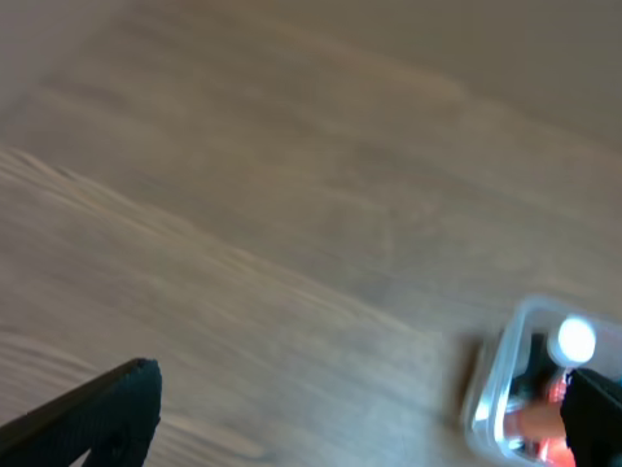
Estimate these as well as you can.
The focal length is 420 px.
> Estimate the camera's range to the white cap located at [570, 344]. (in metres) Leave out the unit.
0.323
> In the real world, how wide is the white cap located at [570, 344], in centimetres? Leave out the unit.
3.8
